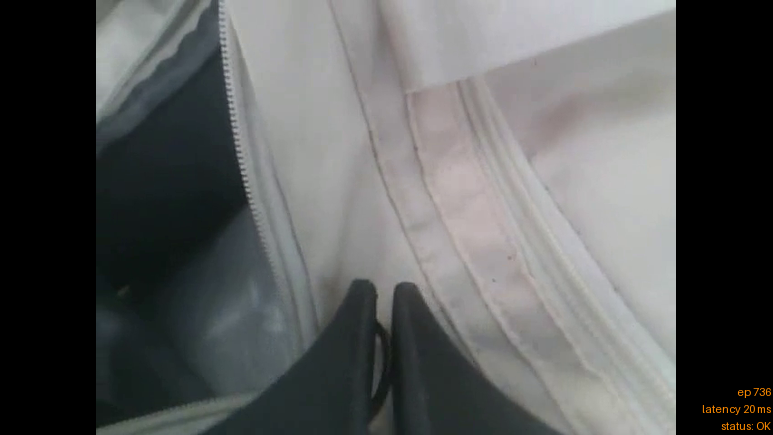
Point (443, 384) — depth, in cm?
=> 7.3
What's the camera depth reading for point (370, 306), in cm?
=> 10.0
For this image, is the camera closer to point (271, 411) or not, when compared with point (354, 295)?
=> yep
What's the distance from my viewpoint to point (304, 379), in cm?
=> 7.2
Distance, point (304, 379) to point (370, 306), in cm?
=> 3.0
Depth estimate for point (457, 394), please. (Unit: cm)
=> 7.0
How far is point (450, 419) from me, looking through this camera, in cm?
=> 6.2
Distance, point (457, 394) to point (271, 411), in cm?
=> 2.8
